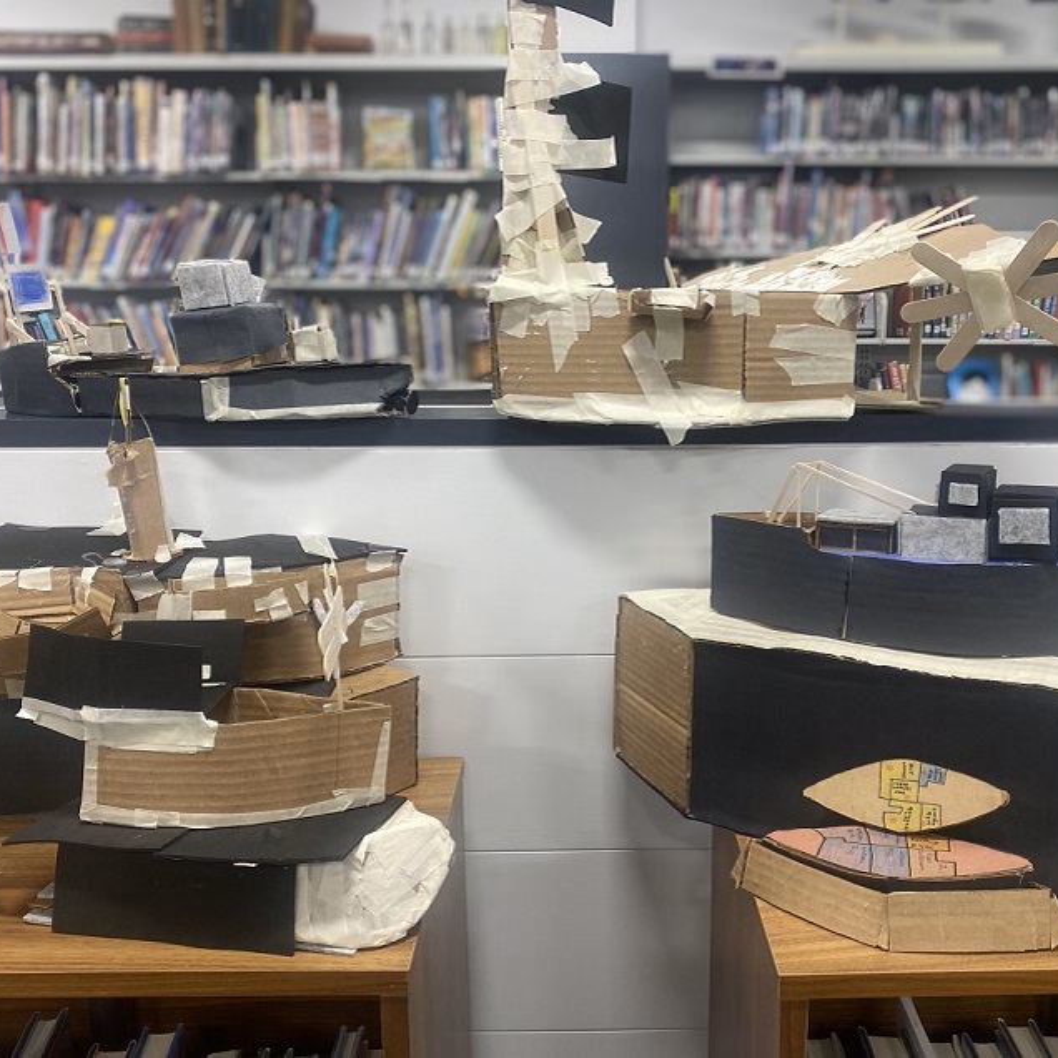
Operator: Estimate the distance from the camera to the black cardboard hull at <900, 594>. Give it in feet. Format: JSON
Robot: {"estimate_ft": 3.7}
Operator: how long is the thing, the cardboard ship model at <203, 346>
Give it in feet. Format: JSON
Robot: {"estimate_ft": 1.3}
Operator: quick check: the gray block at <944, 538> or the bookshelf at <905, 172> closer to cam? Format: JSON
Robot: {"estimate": "gray block"}
